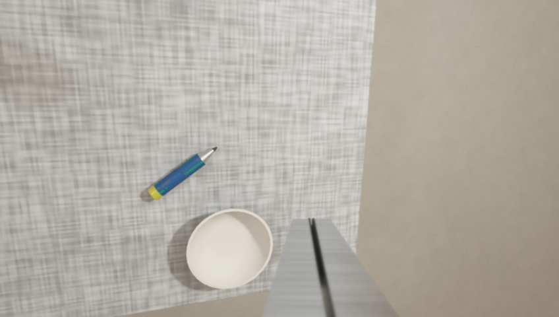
Q: Is the marker to your left, gripper-wise? True or false?
A: true
Q: Side offset from my fingertips to the bowl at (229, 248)?
A: left by 7.5 cm
Q: What does the arm have to do, in the gripper's frame, to bring its fingertips to the spot at (253, 18)?
A: left by 4.2 cm; up by 2.7 cm; forward by 31.3 cm
Q: What forward distance along the gripper's axis separates the fingertips from the spot at (259, 288)?
A: about 21.7 cm
Q: how far sideways is the spot at (337, 67) from the tool tip
A: right by 5.9 cm
Q: My fingers vs the spot at (259, 288): how far apart, left to right?
A: left by 4.0 cm
Q: How much up or down, in tool terms, separates the jaws' aim from the bowl?
A: down by 23.1 cm
